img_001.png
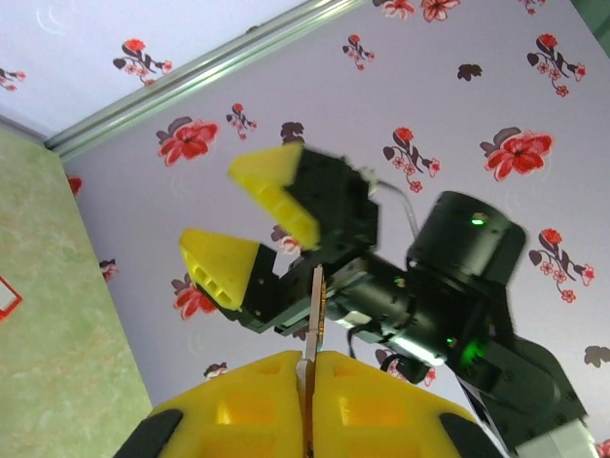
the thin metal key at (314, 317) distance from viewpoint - 9.9 cm.
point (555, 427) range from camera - 24.6 cm.
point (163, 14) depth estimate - 56.8 cm.
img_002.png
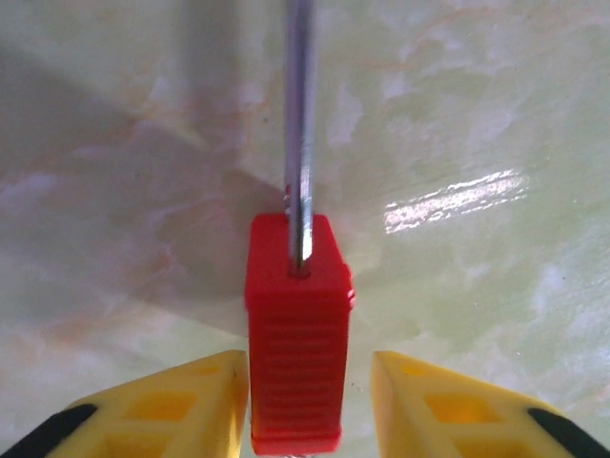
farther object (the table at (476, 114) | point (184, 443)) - The table at (476, 114).
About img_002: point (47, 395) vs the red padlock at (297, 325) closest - The red padlock at (297, 325).
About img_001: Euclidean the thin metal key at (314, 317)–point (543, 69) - 75.2 cm.
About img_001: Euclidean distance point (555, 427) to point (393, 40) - 64.3 cm.
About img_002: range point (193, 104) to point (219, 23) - 1.9 cm.
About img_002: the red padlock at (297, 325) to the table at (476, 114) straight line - 7.0 cm.
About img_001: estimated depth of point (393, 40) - 68.6 cm.
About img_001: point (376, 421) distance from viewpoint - 7.1 cm.
